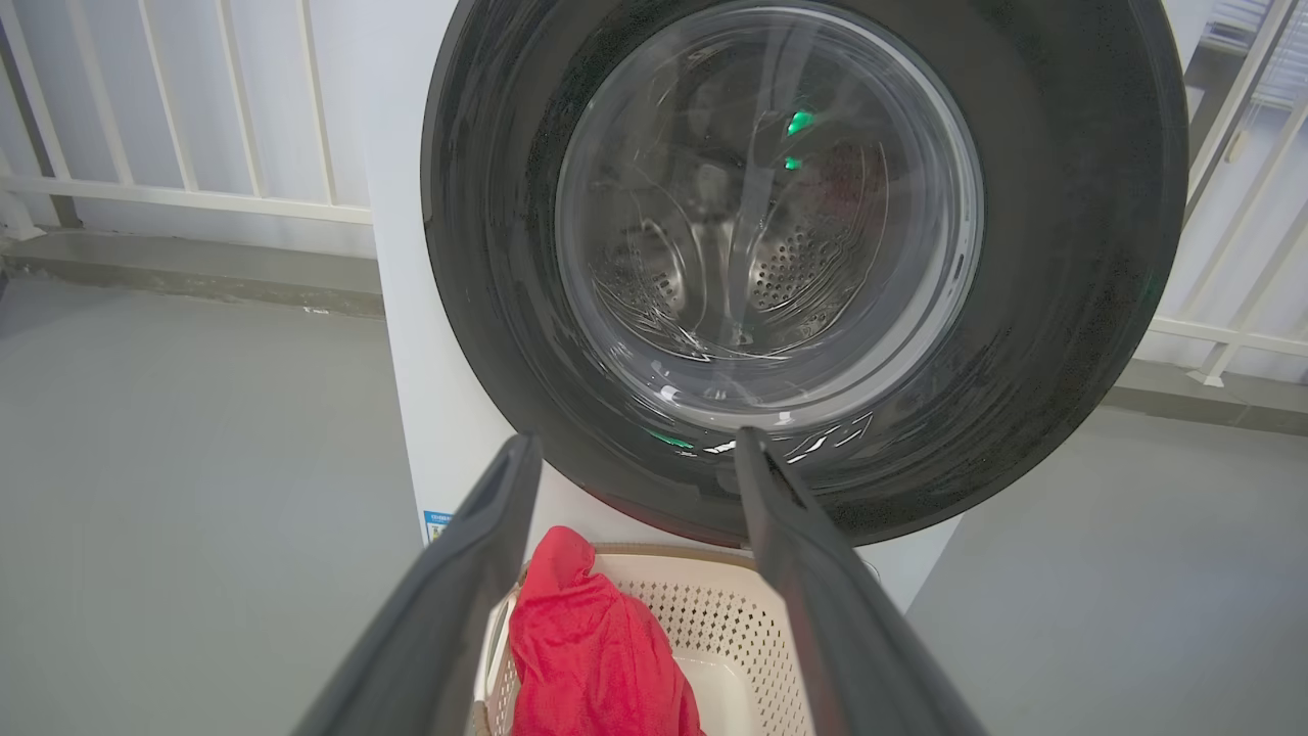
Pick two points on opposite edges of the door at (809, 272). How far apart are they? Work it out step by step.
Physical span ≈ 47.2 cm
Edge pixels: (434, 272), (1169, 272)
Span in the image = 1169 − 434 = 735 px
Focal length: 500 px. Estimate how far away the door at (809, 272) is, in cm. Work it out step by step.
Depth = focal length × physical span ÷ span in the image = 500 × 47.2 ÷ 735 = 32.1 cm
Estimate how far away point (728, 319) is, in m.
0.45
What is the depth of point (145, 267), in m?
1.11
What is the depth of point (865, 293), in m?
0.42
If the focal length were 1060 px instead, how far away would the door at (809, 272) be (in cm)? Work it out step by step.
Depth = focal length × physical span ÷ span in the image = 1060 × 47.2 ÷ 735 = 68.1 cm
